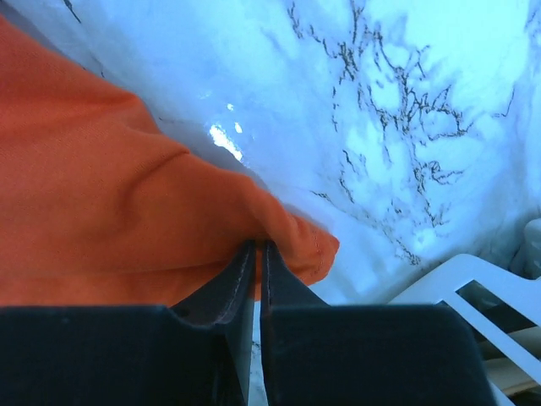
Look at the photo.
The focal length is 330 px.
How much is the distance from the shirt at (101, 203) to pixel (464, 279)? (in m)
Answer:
0.186
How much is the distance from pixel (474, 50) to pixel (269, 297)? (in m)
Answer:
0.146
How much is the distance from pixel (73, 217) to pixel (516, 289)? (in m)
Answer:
0.206
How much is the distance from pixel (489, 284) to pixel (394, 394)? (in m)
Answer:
0.183
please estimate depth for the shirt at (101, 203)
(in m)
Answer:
0.116
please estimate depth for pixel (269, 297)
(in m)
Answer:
0.085
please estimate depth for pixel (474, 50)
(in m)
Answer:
0.148
